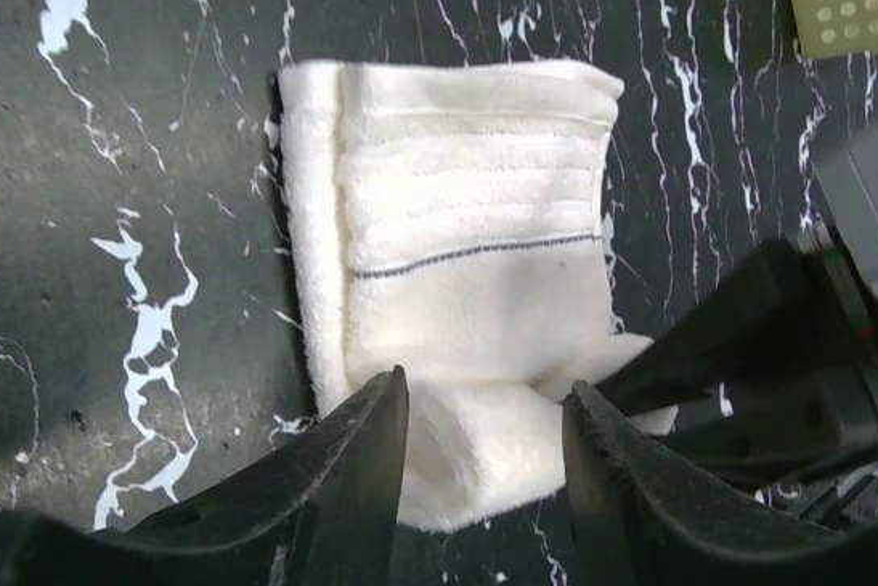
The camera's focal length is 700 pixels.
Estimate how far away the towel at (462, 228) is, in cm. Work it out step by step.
Actual size ≈ 15.9 cm
Opposite edges: (446, 69), (491, 514)
Size in pixels = √((491 - 446)² + (514 - 69)²) = 447 px
Distance = focal length × actual size / size in pixels = 700 × 15.9 / 447 = 24.9 cm
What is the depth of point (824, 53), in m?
0.487
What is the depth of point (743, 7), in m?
0.446
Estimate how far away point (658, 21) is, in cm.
38.3
